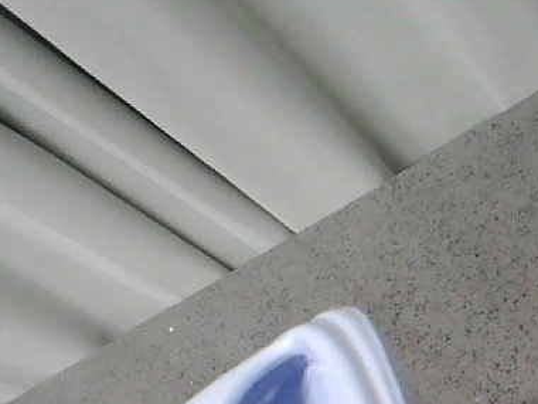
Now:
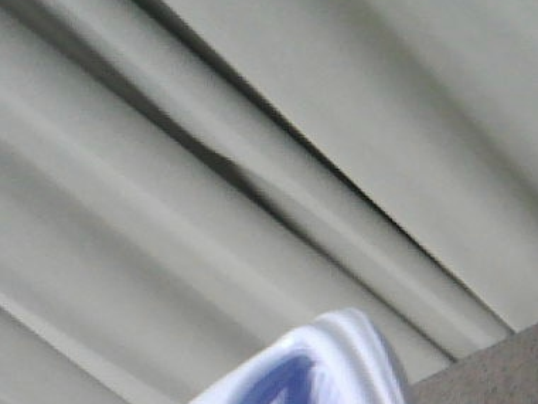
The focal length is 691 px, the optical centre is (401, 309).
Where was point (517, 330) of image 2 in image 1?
[297, 231]
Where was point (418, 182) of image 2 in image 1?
[137, 44]
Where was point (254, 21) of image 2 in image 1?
out of view
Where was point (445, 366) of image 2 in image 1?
[220, 276]
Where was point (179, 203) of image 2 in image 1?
out of view
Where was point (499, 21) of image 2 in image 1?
out of view
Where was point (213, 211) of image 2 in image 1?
out of view
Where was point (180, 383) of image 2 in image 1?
out of view
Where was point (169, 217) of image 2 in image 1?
out of view
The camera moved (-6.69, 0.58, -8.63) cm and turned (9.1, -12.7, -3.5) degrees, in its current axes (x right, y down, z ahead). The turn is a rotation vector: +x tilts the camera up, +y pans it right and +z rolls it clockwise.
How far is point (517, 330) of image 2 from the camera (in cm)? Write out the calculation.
In image 1: (297, 231)
Lens distortion: small
Without the rotation = (297, 231) rotated by (-9.1, 12.7, 3.5) degrees = (453, 340)
Disparity in x = 453 - 517 = -64 px
Pixels from centre = 453 - 401 = 52 px
Depth = (focal length × move right - pixels from centre × move ahead) / disparity = (691 × (-6.69) - 52 × (-8.63)) / (-64) = (-4622.79 - (-448.76)) / (-64) = -4174.03 / (-64) = 65.2 cm
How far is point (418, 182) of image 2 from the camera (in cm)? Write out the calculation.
In image 1: (137, 44)
Lens distortion: small
Without the rotation = (137, 44) rotated by (-9.1, 12.7, 3.5) degrees = (321, 165)
Disparity in x = 321 - 418 = -97 px
Pixels from centre = 321 - 401 = -80 px
Depth = (focal length × move right - pixels from centre × move ahead) / disparity = (691 × (-6.69) - (-80) × (-8.63)) / (-97) = (-4622.79 - 690.4) / (-97) = -5313.19 / (-97) = 54.8 cm
